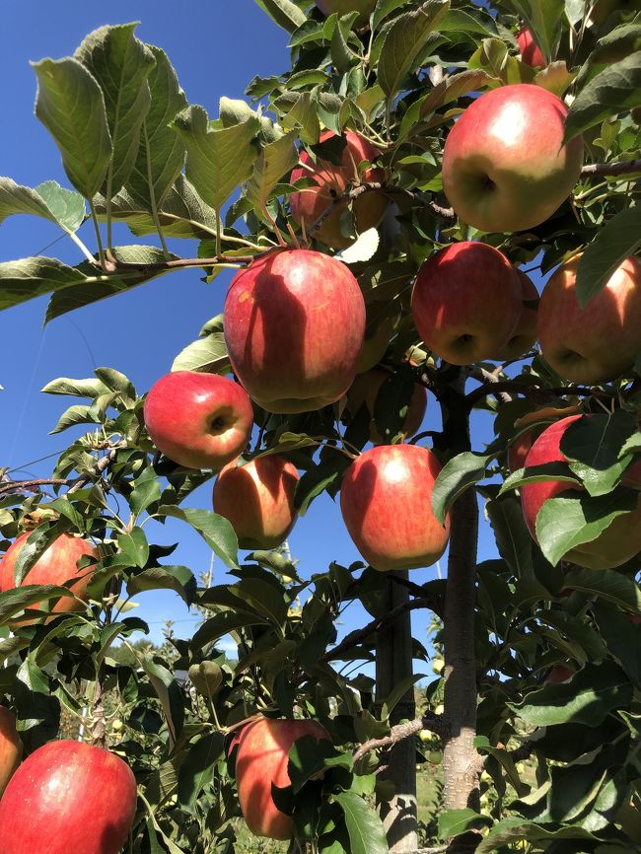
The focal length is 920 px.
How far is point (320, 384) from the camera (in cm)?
53.3
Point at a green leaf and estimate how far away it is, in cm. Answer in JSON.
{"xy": [120, 92], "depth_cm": 42.7}
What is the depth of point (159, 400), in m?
0.65
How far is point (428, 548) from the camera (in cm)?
60.8
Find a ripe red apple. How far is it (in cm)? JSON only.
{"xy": [294, 330], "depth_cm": 51.6}
